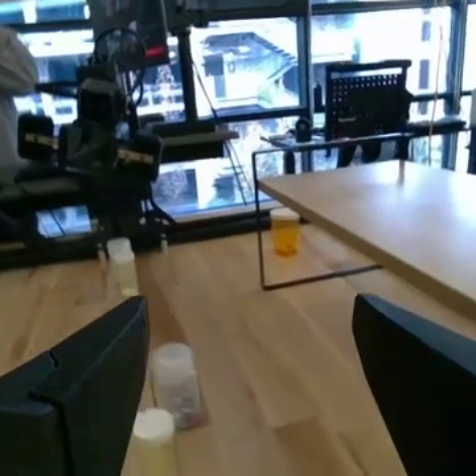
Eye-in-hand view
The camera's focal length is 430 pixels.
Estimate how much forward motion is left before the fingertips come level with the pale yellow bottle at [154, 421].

0.111 m.

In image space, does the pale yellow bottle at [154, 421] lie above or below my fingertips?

Below.

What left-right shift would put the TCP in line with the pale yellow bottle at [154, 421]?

0.050 m left.

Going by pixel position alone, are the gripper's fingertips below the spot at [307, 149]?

Yes.

